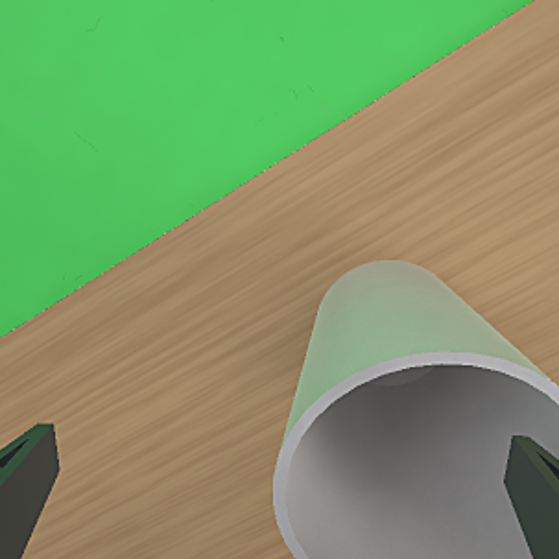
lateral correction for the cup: right
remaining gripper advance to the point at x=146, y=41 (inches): 4.4
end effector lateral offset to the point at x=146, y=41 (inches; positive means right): -1.9
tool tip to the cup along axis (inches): 2.8
